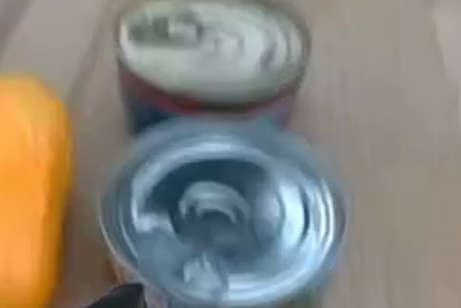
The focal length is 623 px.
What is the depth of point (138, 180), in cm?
21.1
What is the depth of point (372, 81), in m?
0.326
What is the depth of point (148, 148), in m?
0.220
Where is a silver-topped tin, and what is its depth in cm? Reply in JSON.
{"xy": [222, 232], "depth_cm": 20.7}
